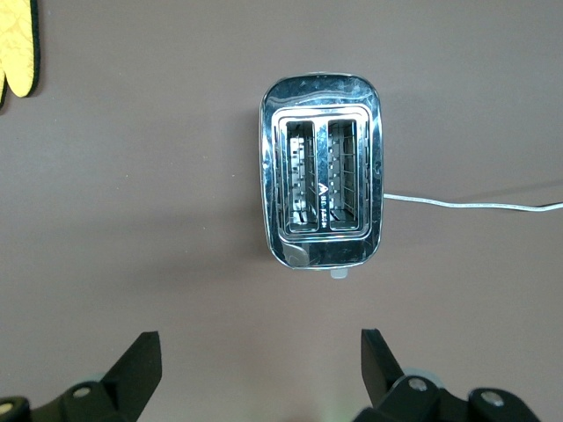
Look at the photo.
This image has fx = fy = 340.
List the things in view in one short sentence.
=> There is a silver toaster with a white cord, part of a yellow object with a dark edge, and two black gripper fingers on a plain surface.
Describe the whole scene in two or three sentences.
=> A shiny silver toaster with two slots sits on a plain grey-brown surface, seen from above, with a white cord running off to the right. Part of a yellow object with a dark edge shows in the top left corner. The two black fingers of a gripper reach in from the bottom of the view.
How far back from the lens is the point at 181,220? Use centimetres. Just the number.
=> 62.0
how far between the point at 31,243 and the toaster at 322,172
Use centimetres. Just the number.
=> 56.0
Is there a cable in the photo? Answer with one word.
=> Yes
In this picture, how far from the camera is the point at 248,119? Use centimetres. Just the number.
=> 59.3
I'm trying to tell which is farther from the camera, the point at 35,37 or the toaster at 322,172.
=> point at 35,37
